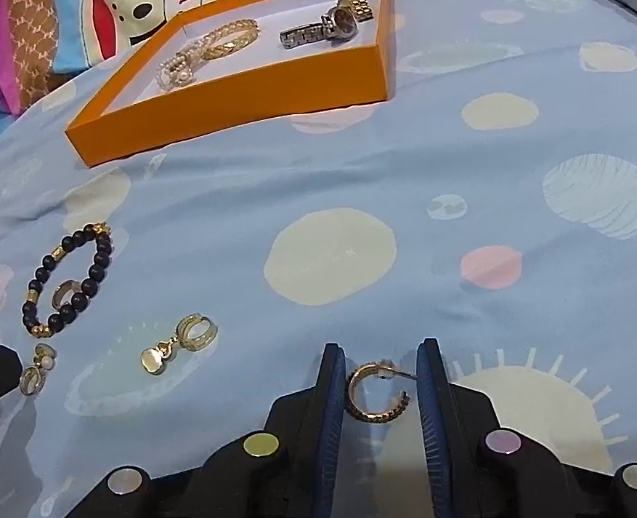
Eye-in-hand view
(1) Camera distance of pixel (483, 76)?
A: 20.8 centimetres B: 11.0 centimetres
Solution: A
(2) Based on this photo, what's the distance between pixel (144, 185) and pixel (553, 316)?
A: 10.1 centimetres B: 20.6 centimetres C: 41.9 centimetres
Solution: B
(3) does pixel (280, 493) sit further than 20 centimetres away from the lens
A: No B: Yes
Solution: A
